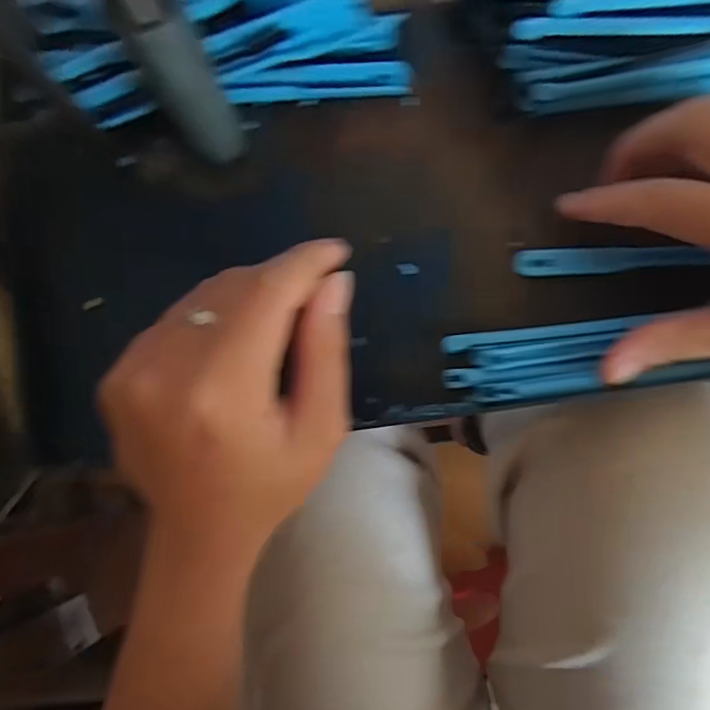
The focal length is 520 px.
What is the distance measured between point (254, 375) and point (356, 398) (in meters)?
0.071

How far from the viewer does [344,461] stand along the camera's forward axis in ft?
1.020

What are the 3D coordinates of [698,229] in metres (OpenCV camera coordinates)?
(0.121, -0.043, 0.181)

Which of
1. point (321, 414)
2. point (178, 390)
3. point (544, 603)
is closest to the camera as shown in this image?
point (178, 390)

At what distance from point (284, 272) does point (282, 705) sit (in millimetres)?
283

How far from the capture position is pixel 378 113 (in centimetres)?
25.4

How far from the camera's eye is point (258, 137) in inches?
10.13

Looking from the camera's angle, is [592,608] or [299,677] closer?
[592,608]

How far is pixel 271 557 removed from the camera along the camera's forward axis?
11.60 inches

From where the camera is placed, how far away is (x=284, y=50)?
0.237 m

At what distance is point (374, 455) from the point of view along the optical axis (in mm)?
320

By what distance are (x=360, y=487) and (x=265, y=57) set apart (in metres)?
0.224

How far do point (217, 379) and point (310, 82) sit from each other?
158 mm

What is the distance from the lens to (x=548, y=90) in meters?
0.232

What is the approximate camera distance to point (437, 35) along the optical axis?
0.814 feet

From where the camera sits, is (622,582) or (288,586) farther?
(288,586)

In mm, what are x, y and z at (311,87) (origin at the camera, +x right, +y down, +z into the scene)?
(-18, -117, 250)

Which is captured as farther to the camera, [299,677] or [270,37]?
[299,677]

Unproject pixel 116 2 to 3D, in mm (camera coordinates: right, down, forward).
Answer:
(-70, -104, 175)

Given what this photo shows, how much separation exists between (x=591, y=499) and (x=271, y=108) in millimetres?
249

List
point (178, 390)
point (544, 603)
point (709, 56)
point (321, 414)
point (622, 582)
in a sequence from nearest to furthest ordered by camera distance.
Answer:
point (178, 390), point (321, 414), point (709, 56), point (622, 582), point (544, 603)

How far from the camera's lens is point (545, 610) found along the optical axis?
11.45 inches

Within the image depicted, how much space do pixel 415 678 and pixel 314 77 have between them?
348 mm
